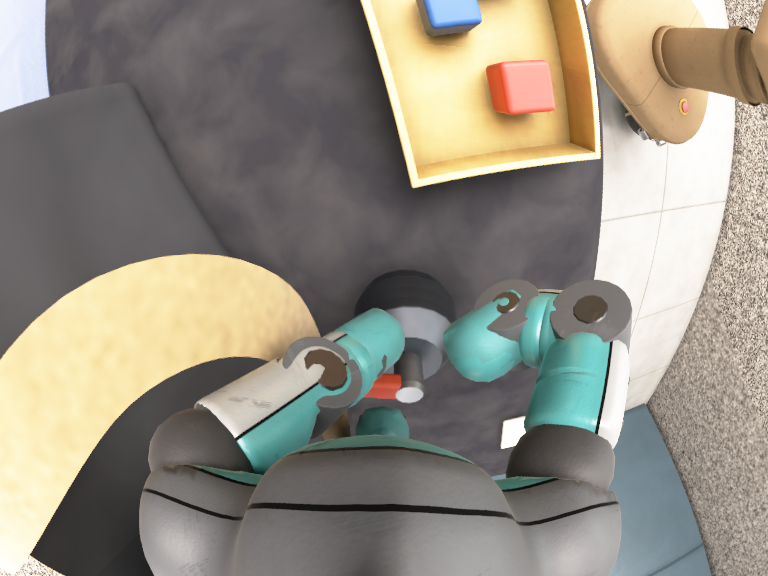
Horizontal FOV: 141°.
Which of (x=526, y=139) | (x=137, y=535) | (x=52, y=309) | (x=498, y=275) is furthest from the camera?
(x=498, y=275)

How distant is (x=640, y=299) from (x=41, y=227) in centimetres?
175.7

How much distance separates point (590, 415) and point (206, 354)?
86 millimetres

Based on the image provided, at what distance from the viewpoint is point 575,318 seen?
0.07 meters

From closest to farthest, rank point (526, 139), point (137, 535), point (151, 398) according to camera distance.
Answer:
point (137, 535) → point (151, 398) → point (526, 139)

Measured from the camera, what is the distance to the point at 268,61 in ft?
0.46

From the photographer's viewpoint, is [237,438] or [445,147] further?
[445,147]

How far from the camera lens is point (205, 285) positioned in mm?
67

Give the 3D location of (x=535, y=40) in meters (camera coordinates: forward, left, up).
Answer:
(0.123, -0.086, 0.141)

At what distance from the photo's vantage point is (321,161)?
17.6 centimetres

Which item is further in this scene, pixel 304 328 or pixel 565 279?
pixel 565 279

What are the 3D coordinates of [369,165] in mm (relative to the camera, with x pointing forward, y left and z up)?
(178, 9, 74)

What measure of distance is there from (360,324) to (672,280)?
1.74 metres

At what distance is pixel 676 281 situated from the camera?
3.558 feet

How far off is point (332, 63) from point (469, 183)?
0.360 feet

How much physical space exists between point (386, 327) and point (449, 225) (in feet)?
0.38

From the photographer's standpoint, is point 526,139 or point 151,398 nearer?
point 151,398

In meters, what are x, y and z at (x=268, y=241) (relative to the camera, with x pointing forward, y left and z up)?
(0.208, 0.081, 0.033)

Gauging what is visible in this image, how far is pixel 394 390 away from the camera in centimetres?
16.9

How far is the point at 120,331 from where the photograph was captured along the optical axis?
46 millimetres

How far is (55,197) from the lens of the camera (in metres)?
0.08

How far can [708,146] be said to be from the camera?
69.5cm

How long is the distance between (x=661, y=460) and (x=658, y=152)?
2.02m
